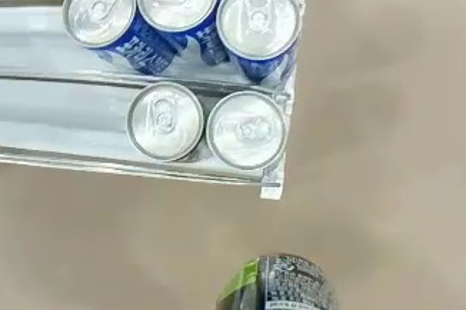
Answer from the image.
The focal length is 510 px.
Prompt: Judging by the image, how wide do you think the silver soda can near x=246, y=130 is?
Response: approx. 0.051 meters

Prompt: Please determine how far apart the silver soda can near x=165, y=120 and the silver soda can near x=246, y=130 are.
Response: approx. 0.054 meters

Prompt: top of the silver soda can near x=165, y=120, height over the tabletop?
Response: approx. 0.124 meters

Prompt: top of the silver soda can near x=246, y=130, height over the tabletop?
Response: approx. 0.125 meters

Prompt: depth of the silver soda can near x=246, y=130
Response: approx. 0.326 meters

